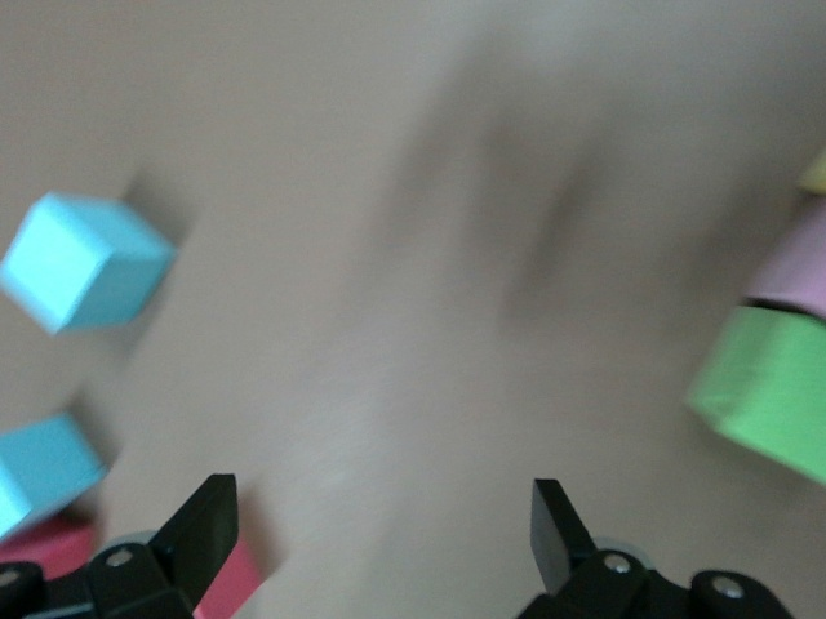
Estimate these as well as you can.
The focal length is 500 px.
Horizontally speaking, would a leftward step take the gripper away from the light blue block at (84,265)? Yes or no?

no

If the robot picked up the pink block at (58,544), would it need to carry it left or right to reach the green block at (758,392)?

right

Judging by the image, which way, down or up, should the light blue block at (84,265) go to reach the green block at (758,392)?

down

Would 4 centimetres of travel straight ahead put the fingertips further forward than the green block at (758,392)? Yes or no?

no

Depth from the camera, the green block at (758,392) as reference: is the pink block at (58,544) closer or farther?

farther

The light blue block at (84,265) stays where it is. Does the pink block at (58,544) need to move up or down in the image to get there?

up

